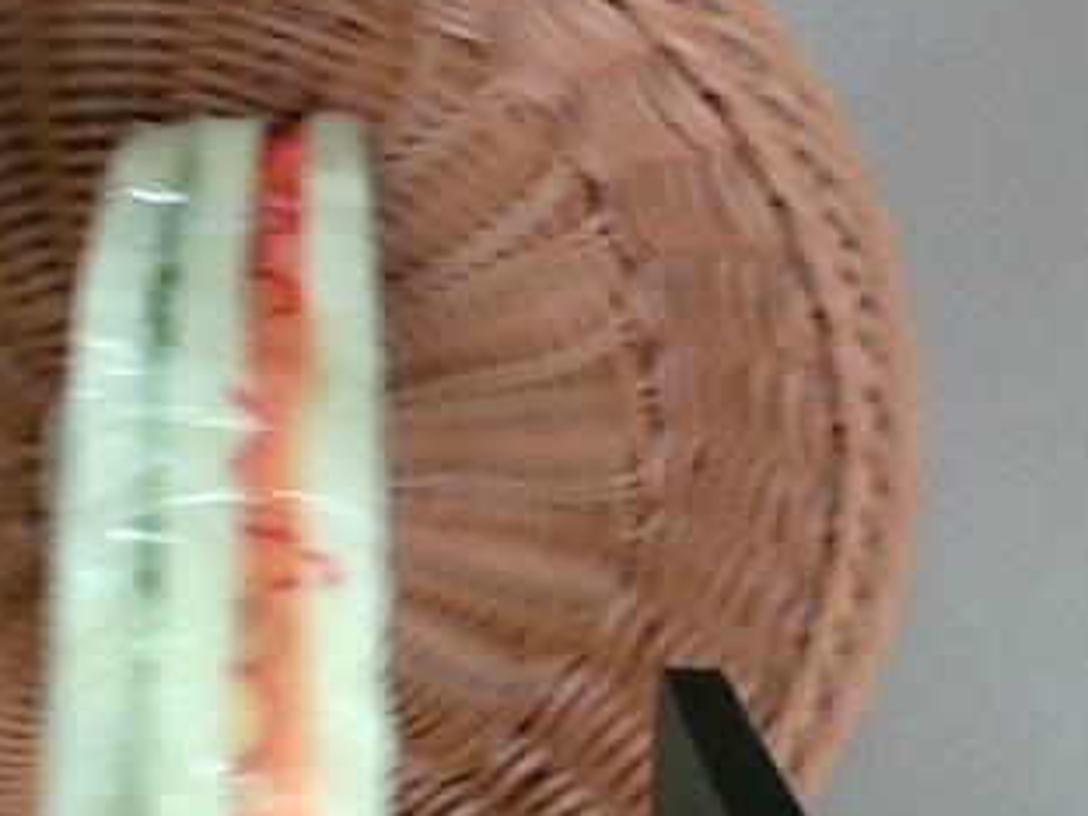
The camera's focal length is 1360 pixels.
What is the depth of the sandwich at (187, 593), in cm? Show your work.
Actual span ≈ 5.2 cm
Endpoints: (50, 593), (390, 593)
Apparent span = 390 − 50 = 340 px
Depth = focal length × actual span / apparent span = 1360 × 5.2 / 340 = 20.8 cm
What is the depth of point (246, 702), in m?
0.20
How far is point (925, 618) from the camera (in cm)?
32.2
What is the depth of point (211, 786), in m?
0.19
